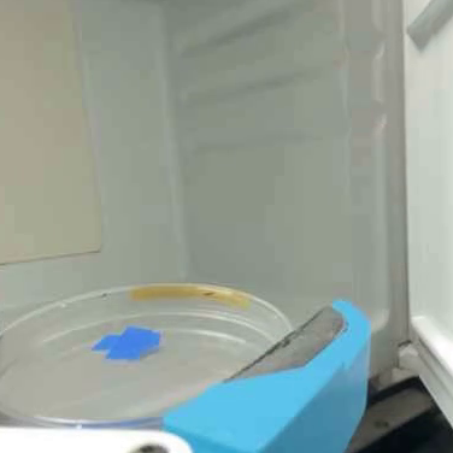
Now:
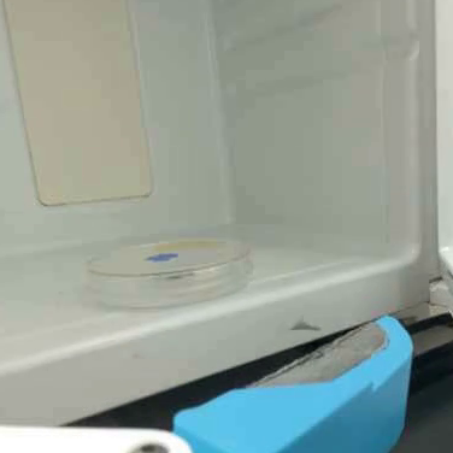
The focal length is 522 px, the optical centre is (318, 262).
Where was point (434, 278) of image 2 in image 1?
[402, 342]
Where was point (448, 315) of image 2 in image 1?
[417, 378]
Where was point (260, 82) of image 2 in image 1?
[219, 138]
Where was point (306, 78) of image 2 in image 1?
[269, 139]
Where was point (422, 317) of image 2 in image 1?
[391, 382]
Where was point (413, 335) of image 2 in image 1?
[384, 402]
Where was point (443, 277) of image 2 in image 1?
[413, 342]
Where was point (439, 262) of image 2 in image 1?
[408, 328]
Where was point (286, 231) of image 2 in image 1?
[245, 288]
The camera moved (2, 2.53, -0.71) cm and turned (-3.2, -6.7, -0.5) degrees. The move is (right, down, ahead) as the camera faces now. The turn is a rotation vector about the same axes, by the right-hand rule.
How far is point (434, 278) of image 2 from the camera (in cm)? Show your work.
In image 1: (402, 342)
Lens distortion: small
With the camera's turn undone = (402, 342) rotated by (3.2, 6.7, 0.5) degrees = (465, 315)
Shift in y = 315 - 278 = 37 px
Pixels from centre = 315 - 262 = 53 px
Depth = (focal length * move down - pixels from centre * move ahead) / shift = (522 * 2.53 - 53 * (-0.71)) / 37 = (1320.66 - (-37.63)) / 37 = 1358.29 / 37 = 36.7 cm
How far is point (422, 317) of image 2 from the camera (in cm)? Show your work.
In image 1: (391, 382)
Lens distortion: small
With the camera's turn undone = (391, 382) rotated by (3.2, 6.7, 0.5) degrees = (452, 355)
Shift in y = 355 - 317 = 38 px
Pixels from centre = 355 - 262 = 93 px
Depth = (focal length * move down - pixels from centre * move ahead) / shift = (522 * 2.53 - 93 * (-0.71)) / 38 = (1320.66 - (-66.03)) / 38 = 1386.69 / 38 = 36.5 cm
